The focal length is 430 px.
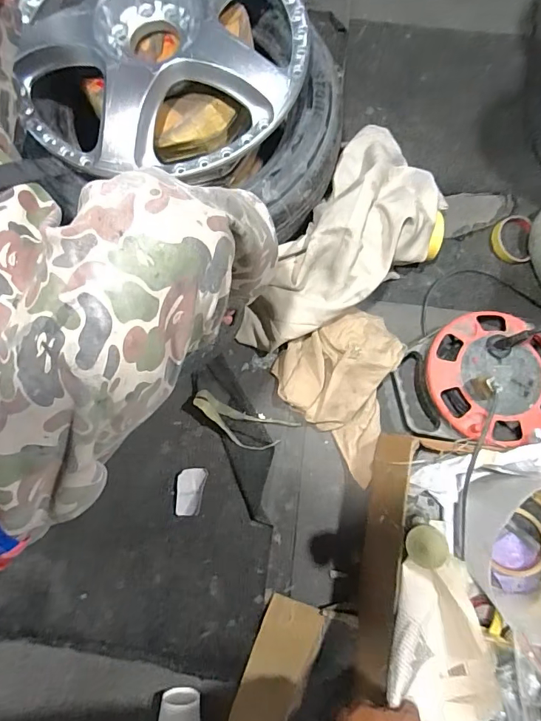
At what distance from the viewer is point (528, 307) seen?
0.768 metres

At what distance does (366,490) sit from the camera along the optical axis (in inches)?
27.85

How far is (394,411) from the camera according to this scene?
2.454 feet

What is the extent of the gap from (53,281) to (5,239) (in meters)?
0.124

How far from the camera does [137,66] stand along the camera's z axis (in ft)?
1.770

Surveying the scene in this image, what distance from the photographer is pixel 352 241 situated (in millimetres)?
627

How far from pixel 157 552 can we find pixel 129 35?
0.801m

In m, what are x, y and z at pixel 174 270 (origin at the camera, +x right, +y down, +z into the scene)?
(-0.062, -0.059, 0.270)

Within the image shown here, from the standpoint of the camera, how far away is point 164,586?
2.257 ft

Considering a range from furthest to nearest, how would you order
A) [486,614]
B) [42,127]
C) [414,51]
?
[414,51]
[486,614]
[42,127]

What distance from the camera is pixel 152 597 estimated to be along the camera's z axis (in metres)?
0.686

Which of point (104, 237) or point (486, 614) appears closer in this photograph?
point (104, 237)

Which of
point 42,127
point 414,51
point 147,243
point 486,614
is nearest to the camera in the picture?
point 147,243

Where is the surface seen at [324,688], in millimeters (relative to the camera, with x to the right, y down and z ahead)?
(80, 493, 702)

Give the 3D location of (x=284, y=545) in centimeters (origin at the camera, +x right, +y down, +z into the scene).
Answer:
(2.1, 28.9, 71.1)

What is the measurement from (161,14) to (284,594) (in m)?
0.903

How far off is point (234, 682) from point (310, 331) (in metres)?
0.536

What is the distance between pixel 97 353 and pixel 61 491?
0.139 metres

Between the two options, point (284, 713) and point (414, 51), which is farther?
point (414, 51)

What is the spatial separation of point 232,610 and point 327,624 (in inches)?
5.61

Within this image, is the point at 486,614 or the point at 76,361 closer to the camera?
the point at 76,361

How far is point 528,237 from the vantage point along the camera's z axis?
761mm

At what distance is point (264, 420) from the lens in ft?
2.301
